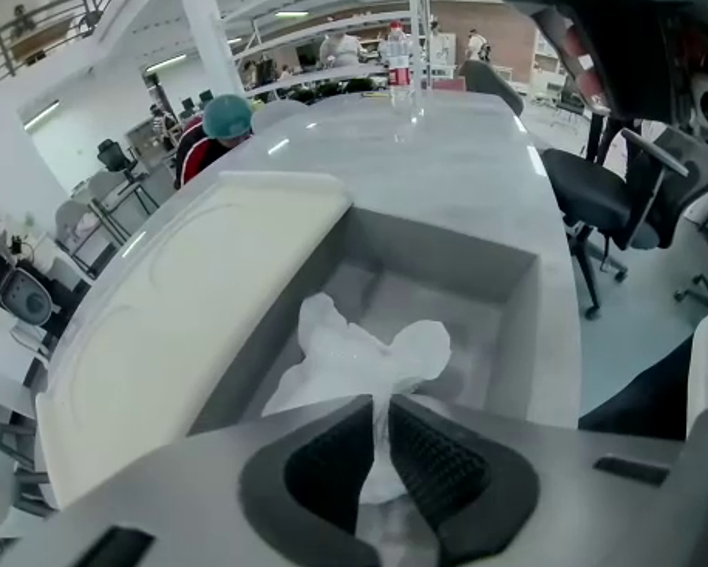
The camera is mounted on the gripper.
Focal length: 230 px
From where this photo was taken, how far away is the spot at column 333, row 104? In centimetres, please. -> Around 68.9 cm.
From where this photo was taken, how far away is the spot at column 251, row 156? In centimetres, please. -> Around 47.4 cm.
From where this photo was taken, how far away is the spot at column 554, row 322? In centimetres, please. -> Around 13.7 cm.
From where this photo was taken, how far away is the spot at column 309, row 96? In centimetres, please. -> Around 209.1 cm.
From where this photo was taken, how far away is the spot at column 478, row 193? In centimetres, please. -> Around 24.1 cm.
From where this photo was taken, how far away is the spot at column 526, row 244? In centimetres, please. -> Around 18.3 cm.
